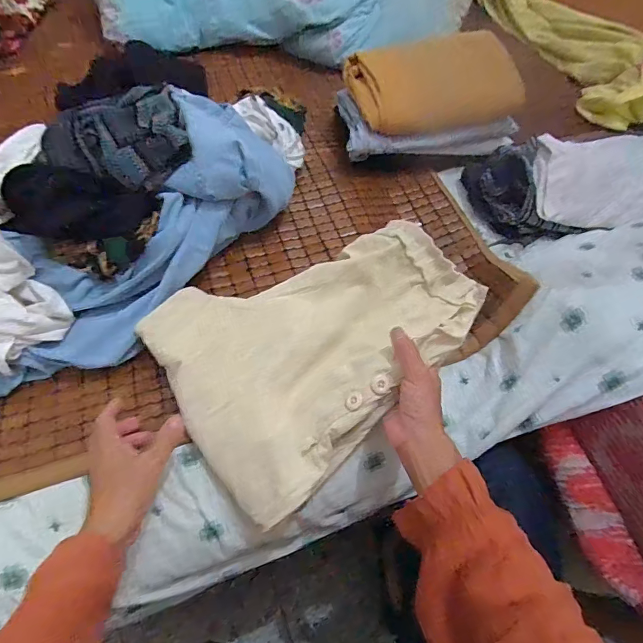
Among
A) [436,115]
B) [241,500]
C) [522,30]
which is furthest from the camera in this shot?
[522,30]

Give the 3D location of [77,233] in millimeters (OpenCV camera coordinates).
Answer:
(-279, -101, 485)

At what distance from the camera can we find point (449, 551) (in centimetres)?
36.0

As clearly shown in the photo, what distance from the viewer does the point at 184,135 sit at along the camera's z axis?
505mm

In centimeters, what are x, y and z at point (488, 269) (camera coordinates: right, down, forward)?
(22.5, -7.0, 57.1)

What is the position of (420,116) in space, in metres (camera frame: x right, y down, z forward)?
(0.150, -0.311, 0.644)

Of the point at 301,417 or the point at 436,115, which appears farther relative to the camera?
the point at 436,115

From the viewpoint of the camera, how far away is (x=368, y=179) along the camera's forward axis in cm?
68.7

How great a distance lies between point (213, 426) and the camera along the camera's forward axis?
44.6cm

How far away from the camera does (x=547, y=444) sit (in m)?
0.500

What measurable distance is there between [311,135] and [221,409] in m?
0.514

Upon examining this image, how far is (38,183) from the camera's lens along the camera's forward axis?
1.560ft

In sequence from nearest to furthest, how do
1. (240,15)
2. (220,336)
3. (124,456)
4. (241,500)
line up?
(124,456), (241,500), (220,336), (240,15)

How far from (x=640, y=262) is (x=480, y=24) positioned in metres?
0.965

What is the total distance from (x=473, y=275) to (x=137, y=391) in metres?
0.456

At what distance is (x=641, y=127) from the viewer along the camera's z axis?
86.8 cm

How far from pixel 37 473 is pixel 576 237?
0.699 metres

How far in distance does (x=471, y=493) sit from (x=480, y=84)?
574mm

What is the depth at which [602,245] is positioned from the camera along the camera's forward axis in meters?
0.527

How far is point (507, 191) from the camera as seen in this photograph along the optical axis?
61.0 cm

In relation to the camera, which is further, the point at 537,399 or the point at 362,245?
the point at 362,245

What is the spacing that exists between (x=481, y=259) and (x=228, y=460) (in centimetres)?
42.4

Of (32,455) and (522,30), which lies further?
(522,30)
